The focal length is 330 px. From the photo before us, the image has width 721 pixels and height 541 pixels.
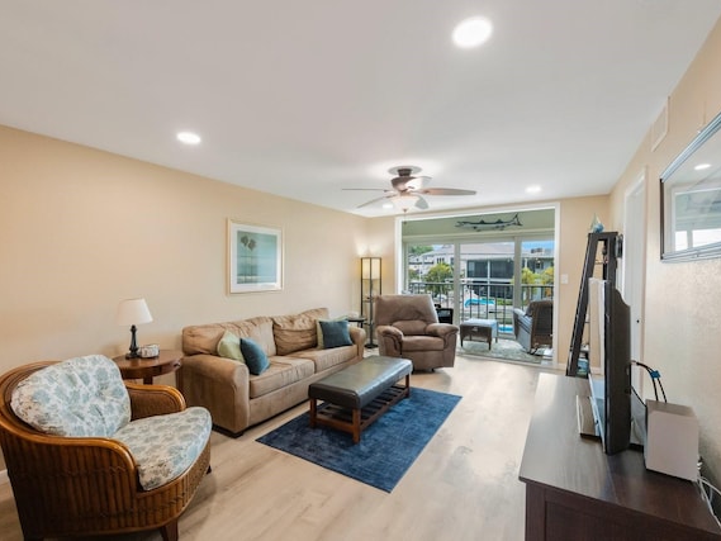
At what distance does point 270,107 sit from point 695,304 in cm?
237

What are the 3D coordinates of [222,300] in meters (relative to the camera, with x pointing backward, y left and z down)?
(-3.73, 1.54, 0.34)

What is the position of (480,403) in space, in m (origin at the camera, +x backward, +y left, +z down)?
(-3.43, -1.25, 1.38)

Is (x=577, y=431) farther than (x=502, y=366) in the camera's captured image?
No

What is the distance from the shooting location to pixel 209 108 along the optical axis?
2.04 meters

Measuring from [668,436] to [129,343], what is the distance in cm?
350

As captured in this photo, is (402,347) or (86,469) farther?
(402,347)

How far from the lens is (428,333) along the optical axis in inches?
184

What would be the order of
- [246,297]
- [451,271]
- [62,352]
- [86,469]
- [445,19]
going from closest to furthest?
[445,19] → [86,469] → [62,352] → [246,297] → [451,271]

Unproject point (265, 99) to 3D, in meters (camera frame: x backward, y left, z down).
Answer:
(-1.93, 0.55, -0.99)

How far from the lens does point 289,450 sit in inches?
102

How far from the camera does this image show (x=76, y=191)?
102 inches

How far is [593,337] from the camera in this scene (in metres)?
4.19

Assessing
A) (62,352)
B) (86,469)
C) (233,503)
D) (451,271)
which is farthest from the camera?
(451,271)

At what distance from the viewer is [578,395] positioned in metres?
1.83

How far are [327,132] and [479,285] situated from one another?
5.22 metres

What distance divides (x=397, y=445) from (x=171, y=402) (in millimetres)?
1682

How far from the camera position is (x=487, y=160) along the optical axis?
118 inches

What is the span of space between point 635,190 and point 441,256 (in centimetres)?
420

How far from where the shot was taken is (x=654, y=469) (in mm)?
1118

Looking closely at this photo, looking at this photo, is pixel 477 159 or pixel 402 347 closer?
pixel 477 159

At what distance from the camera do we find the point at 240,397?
2784 millimetres

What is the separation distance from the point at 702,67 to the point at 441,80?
3.66 feet
